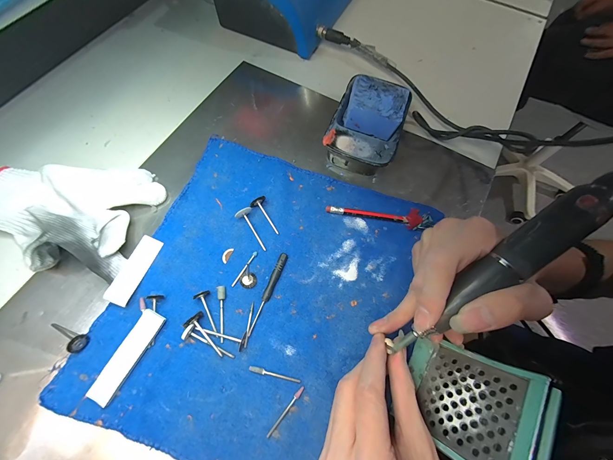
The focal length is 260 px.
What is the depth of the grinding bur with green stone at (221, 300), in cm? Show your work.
Opposite edges: (219, 285), (223, 342)
True span across the view ≈ 5.2 cm
Span in the image = √((223 − 219)² + (342 − 285)²) = 57 px
Distance = focal length × true span ÷ span in the image = 260 × 5.2 ÷ 57 = 23.7 cm
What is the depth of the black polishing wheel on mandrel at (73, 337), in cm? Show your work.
Opposite edges: (51, 325), (89, 339)
True span across the view ≈ 3.6 cm
Span in the image = √((89 − 51)² + (339 − 325)²) = 40 px
Distance = focal length × true span ÷ span in the image = 260 × 3.6 ÷ 40 = 23.4 cm
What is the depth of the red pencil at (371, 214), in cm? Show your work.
Opposite edges: (325, 208), (407, 220)
True span across the view ≈ 8.9 cm
Span in the image = √((407 − 325)² + (220 − 208)²) = 83 px
Distance = focal length × true span ÷ span in the image = 260 × 8.9 ÷ 83 = 27.9 cm
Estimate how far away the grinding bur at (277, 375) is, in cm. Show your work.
Opposite edges: (248, 368), (301, 381)
True span across the view ≈ 4.6 cm
Span in the image = √((301 − 248)² + (381 − 368)²) = 55 px
Distance = focal length × true span ÷ span in the image = 260 × 4.6 ÷ 55 = 21.7 cm
